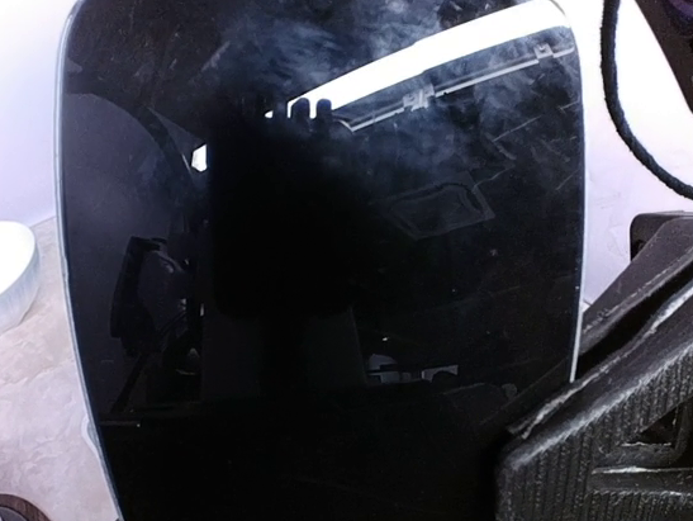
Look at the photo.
Between the point at (528, 36) and the point at (689, 105), the one lying at greater depth is the point at (689, 105).
Taking depth into account, the point at (280, 110) and the point at (528, 36) are 3.4 centimeters apart.
The camera sees the point at (31, 81) at a depth of 37.7 centimeters.
The point at (371, 311) lies at roughly 5.2 centimeters from the camera.
The camera sees the point at (41, 223) at a depth of 44.1 centimeters.
The point at (280, 110) has a depth from the camera of 4.9 centimeters.
